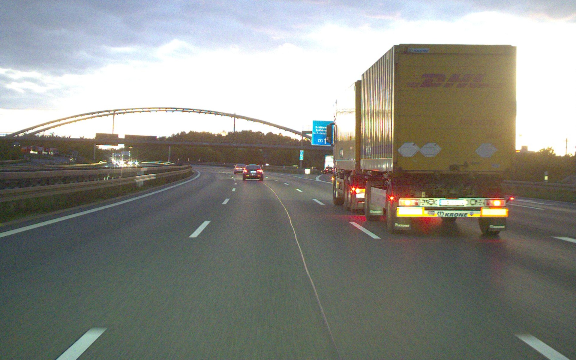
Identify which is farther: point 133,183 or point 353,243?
point 133,183

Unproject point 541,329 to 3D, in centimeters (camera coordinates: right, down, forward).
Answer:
(232, 138, 931)

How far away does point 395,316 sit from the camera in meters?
10.1

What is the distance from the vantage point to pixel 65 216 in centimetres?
2647

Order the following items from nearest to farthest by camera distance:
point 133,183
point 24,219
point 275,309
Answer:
point 275,309
point 24,219
point 133,183

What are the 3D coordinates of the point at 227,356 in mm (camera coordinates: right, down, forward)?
(-454, 1388, 7985)

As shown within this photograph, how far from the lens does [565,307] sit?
10.8 metres

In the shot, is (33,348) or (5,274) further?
(5,274)

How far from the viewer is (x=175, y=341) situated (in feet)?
28.4

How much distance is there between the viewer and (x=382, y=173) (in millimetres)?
26477

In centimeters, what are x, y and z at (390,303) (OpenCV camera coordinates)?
(113, 136, 1107)

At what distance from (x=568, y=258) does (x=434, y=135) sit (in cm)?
448

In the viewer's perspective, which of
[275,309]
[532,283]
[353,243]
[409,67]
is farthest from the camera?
[409,67]

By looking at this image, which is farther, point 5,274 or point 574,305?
point 5,274

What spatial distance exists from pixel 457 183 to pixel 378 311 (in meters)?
11.5

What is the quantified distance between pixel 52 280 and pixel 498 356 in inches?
266

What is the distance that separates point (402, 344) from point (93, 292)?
4605 mm

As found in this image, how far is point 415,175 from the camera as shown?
20.9m

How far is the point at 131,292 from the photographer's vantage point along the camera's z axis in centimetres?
1177

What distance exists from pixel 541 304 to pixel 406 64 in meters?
10.4

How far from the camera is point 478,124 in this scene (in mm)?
20042

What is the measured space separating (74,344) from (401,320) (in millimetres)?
3154

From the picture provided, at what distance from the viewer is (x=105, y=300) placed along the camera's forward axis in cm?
1117
